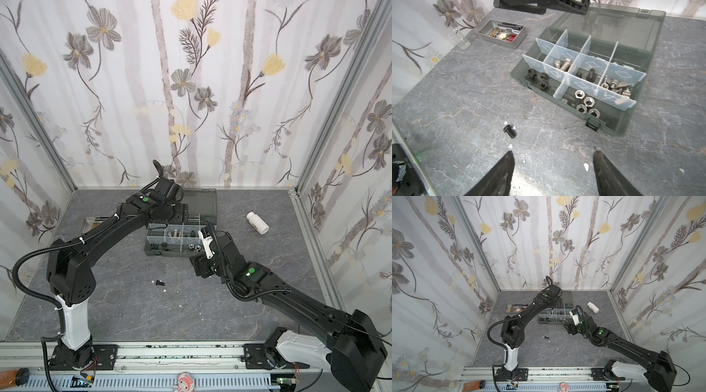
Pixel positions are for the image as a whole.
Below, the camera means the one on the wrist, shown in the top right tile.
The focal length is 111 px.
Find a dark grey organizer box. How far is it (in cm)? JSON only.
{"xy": [521, 74], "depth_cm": 33.4}
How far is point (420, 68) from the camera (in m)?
0.485
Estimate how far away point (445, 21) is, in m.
0.496
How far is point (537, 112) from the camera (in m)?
0.296
